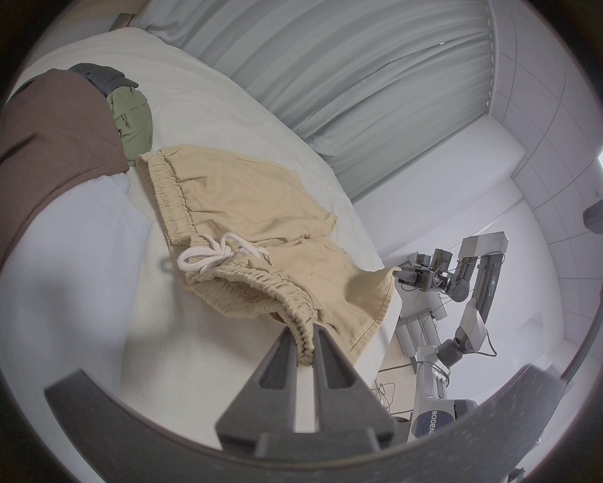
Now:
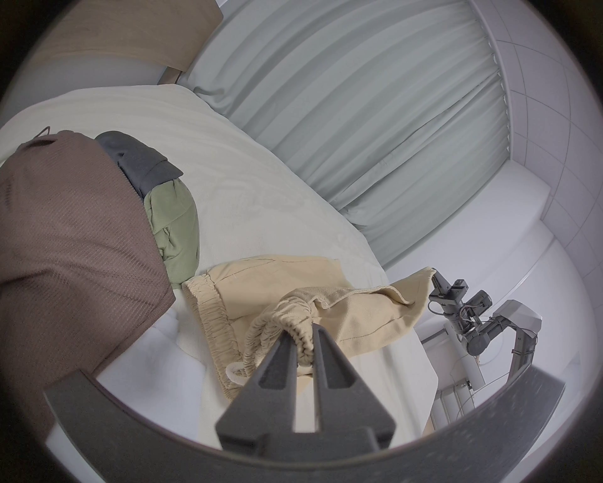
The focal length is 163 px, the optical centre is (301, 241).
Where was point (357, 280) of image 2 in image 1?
[319, 196]
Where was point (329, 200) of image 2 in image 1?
[293, 128]
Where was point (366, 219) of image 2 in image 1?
[333, 149]
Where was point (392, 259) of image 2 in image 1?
[358, 193]
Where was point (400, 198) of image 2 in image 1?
[368, 130]
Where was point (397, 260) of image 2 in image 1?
[363, 194]
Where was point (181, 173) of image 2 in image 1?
[137, 85]
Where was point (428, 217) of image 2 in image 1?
[396, 153]
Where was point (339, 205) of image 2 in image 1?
[304, 134]
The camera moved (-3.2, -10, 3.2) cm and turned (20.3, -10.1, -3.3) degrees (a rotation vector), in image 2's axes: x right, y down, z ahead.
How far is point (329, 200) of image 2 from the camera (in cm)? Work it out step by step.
Match in image 1: (293, 128)
Lens distortion: too large to triangulate
Depth ≈ 133.9 cm
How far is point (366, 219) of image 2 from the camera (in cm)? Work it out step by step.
Match in image 1: (333, 149)
Lens distortion: too large to triangulate
Depth ≈ 150.6 cm
